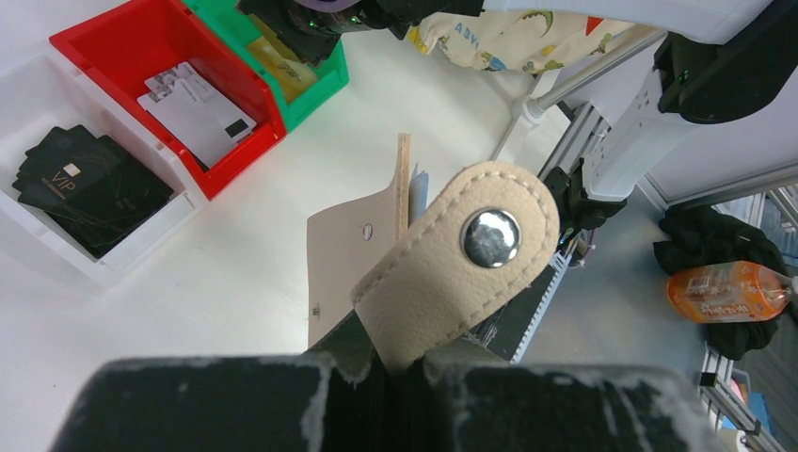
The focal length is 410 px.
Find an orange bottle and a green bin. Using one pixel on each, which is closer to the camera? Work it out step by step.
Orange bottle: pixel (735, 291), depth ≈ 68.4 cm
Green bin: pixel (239, 25), depth ≈ 51.1 cm
Depths: 51.1 < 68.4
Answer: green bin
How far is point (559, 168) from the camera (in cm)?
72.1
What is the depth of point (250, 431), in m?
0.030
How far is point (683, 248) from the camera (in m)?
0.781
